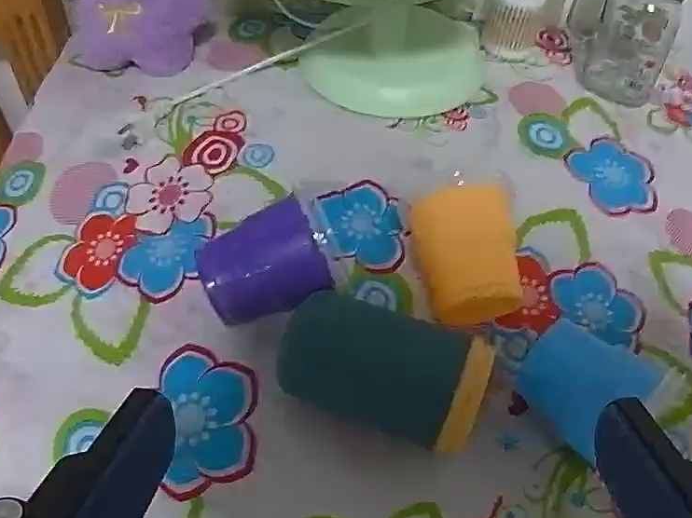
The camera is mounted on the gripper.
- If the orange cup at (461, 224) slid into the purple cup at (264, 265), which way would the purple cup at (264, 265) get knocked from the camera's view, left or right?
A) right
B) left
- B
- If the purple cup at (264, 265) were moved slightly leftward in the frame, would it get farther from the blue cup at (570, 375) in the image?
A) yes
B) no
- A
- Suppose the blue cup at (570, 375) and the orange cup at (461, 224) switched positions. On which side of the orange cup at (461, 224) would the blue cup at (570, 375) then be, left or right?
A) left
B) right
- A
